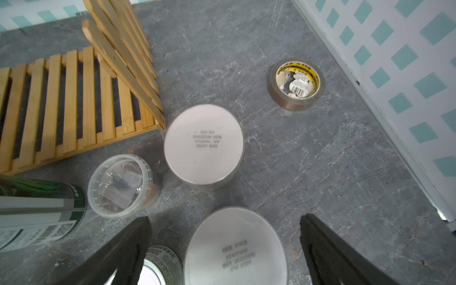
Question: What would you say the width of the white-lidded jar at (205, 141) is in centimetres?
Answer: 8.6

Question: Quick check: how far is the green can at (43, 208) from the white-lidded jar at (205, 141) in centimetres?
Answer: 20.1

